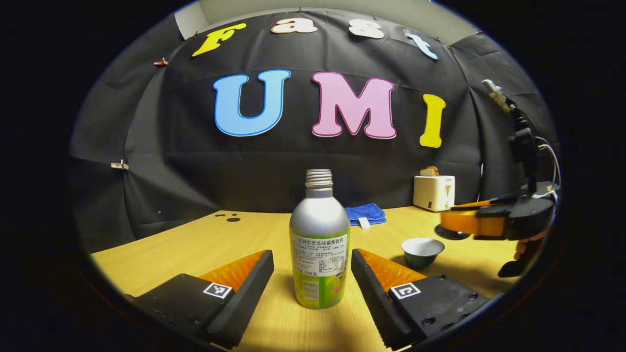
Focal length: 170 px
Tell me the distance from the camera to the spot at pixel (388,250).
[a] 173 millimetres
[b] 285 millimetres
b
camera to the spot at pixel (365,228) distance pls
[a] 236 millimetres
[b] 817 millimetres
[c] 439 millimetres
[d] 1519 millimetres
c
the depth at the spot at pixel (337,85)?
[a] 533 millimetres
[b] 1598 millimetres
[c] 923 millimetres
a
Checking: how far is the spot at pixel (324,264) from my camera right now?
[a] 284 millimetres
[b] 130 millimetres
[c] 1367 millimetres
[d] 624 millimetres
b
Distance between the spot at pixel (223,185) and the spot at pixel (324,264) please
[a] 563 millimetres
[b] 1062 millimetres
a
